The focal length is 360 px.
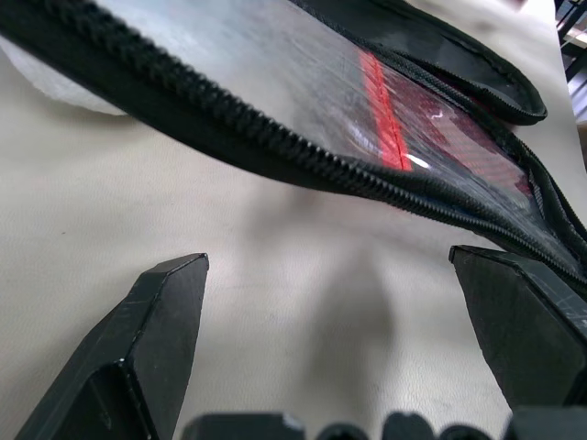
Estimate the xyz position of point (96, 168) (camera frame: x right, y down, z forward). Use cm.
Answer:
(-7.0, -1.9, 12.7)

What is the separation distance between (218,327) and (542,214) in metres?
0.153

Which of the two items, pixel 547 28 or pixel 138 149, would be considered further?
pixel 547 28

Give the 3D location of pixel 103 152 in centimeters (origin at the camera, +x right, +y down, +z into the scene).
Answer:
(-7.0, -2.6, 13.1)

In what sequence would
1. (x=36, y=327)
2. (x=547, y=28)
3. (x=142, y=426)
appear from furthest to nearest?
(x=547, y=28) > (x=36, y=327) > (x=142, y=426)

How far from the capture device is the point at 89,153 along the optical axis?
129 millimetres

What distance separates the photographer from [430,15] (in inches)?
11.29

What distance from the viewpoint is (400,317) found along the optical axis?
0.407 ft

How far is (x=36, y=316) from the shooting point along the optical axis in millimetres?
96

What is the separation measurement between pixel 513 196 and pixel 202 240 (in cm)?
14.0

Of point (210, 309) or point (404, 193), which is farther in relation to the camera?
point (210, 309)

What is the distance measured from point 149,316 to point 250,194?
3.07 inches

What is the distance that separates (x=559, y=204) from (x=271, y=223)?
5.28 inches

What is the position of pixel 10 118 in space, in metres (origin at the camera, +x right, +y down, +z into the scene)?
(-0.101, -0.037, 0.127)

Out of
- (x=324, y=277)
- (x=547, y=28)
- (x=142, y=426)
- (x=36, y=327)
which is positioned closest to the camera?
(x=142, y=426)

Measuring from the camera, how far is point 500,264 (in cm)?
8.1

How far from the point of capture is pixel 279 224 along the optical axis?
0.437 feet

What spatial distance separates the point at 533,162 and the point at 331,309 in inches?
5.50

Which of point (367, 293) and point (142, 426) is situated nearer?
point (142, 426)

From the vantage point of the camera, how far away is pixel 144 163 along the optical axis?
0.133 m

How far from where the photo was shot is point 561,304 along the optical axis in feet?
0.209

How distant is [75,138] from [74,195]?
1.02 inches

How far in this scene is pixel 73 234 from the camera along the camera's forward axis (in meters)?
0.112
